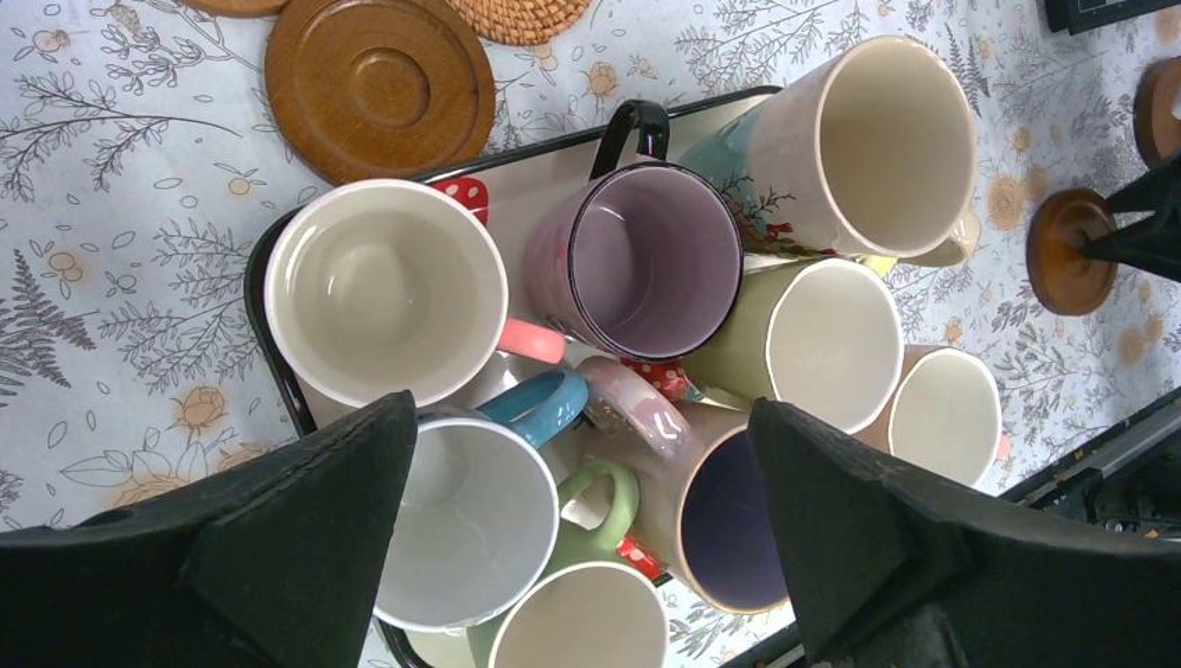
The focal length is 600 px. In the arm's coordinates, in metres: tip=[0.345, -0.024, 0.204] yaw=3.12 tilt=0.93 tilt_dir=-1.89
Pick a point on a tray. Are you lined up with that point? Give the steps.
Tray: pixel (510, 184)
Where the gripper would land if it went straight down: (460, 373)
Error right in the image ≈ 0.025 m
Error up in the image ≈ 0.103 m
Image right, in the arm's axes = (cos(yaw), sin(yaw)) = (cos(3.12), sin(3.12)) = (-1.000, 0.022)
Image up, in the arm's axes = (-sin(yaw), cos(yaw)) = (-0.022, -1.000)
Move = error right × image right + error up × image up = 0.025 × (-1.000, 0.022) + 0.103 × (-0.022, -1.000) = (-0.027, -0.102) m
Goal = tip + move = (0.345, -0.024) + (-0.027, -0.102) = (0.318, -0.126) m
Distance to move = √((-0.027)² + (-0.102)²) = 0.106 m
Lined up (within 0.02 m)? 0.106 ≥ 0.02, so no
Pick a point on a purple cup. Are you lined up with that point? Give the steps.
Purple cup: pixel (632, 253)
Where the gripper would land if it went straight down: (460, 373)
Error right in the image ≈ 0.097 m
Error up in the image ≈ 0.069 m
Image right, in the arm's axes = (cos(yaw), sin(yaw)) = (cos(3.12), sin(3.12)) = (-1.000, 0.022)
Image up, in the arm's axes = (-sin(yaw), cos(yaw)) = (-0.022, -1.000)
Move = error right × image right + error up × image up = 0.097 × (-1.000, 0.022) + 0.069 × (-0.022, -1.000) = (-0.099, -0.067) m
Goal = tip + move = (0.345, -0.024) + (-0.099, -0.067) = (0.246, -0.091) m
Distance to move = √((-0.099)² + (-0.067)²) = 0.120 m
Lined up (within 0.02 m)? 0.120 ≥ 0.02, so no
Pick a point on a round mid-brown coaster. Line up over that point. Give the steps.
Round mid-brown coaster: pixel (379, 73)
Where the gripper would land if it went straight down: (460, 373)
Error right in the image ≈ -0.043 m
Error up in the image ≈ 0.152 m
Image right, in the arm's axes = (cos(yaw), sin(yaw)) = (cos(3.12), sin(3.12)) = (-1.000, 0.022)
Image up, in the arm's axes = (-sin(yaw), cos(yaw)) = (-0.022, -1.000)
Move = error right × image right + error up × image up = -0.043 × (-1.000, 0.022) + 0.152 × (-0.022, -1.000) = (0.040, -0.153) m
Goal = tip + move = (0.345, -0.024) + (0.040, -0.153) = (0.385, -0.177) m
Distance to move = √(0.040² + (-0.153)²) = 0.158 m
Lined up before the move (within 0.02 m)? 0.158 ≥ 0.02, so no
